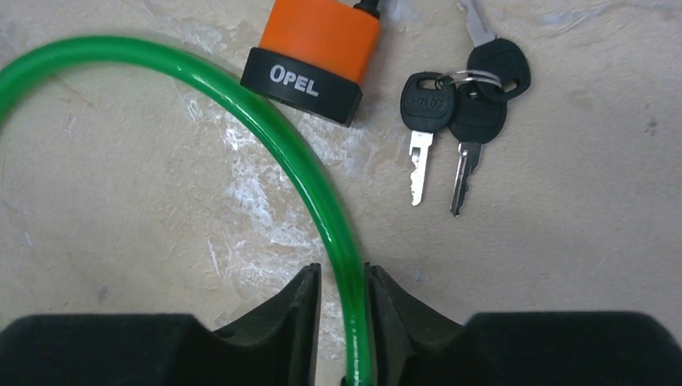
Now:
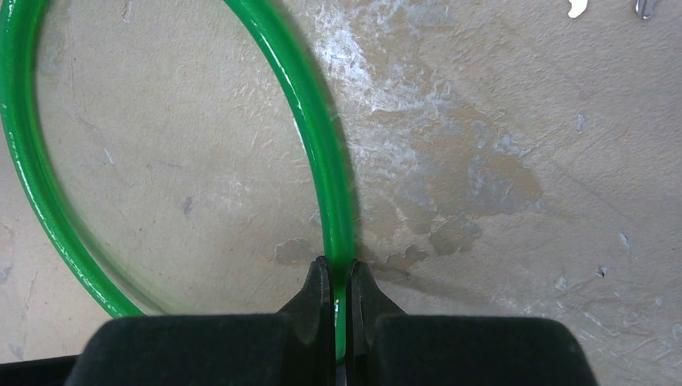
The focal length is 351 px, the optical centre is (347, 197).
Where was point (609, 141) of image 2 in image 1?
[436, 291]
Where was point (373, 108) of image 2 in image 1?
[272, 241]
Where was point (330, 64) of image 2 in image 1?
[241, 202]
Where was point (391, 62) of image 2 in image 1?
[288, 209]
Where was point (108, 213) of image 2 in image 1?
[18, 290]
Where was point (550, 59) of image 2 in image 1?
[399, 228]
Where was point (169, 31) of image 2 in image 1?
[106, 148]
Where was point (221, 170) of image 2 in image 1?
[139, 268]
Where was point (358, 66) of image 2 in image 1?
[262, 207]
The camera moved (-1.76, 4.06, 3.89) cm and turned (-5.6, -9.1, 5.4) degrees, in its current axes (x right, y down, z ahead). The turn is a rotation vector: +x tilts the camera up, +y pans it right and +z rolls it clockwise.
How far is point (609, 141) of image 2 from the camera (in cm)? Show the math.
In image 1: (436, 291)
Lens distortion: small
Corrected for the turn = (436, 291) rotated by (5.6, 9.1, -5.4) degrees = (503, 248)
Disparity in y = 248 − 141 = 107 px
Pixels from centre = 248 − 197 = 51 px
Depth = (focal length × move down − pixels from centre × move ahead) / disparity = (351 × 4.06 − 51 × 3.89) / 107 = (1425.06 − 198.39) / 107 = 1226.67 / 107 = 11.5 cm
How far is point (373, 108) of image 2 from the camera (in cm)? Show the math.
In image 1: (272, 241)
Lens distortion: small
Corrected for the turn = (272, 241) rotated by (5.6, 9.1, -5.4) degrees = (332, 210)
Disparity in y = 210 − 108 = 102 px
Pixels from centre = 210 − 197 = 13 px
Depth = (focal length × move down − pixels from centre × move ahead) / disparity = (351 × 4.06 − 13 × 3.89) / 102 = (1425.06 − 50.57) / 102 = 1374.49 / 102 = 13.5 cm
